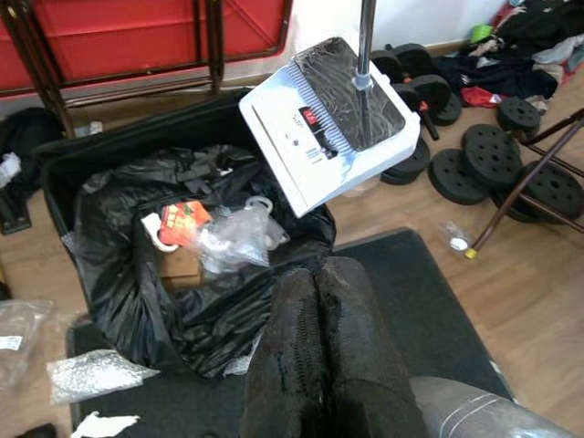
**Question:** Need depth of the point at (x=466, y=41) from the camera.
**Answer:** I'd say 157.5 cm.

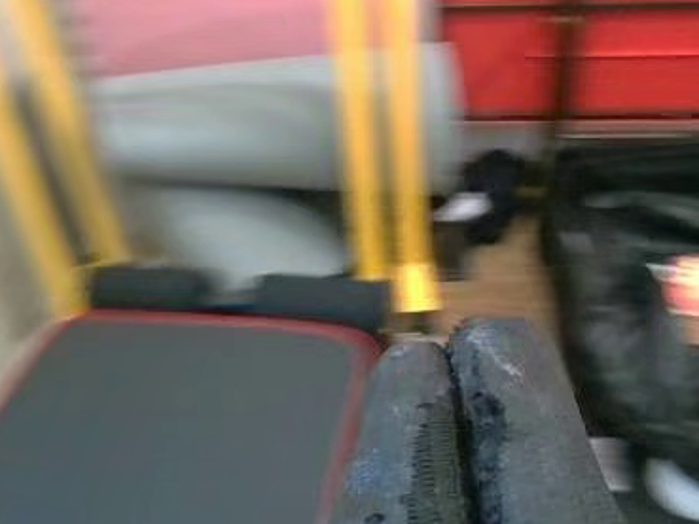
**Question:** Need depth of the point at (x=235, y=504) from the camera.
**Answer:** I'd say 49.7 cm.

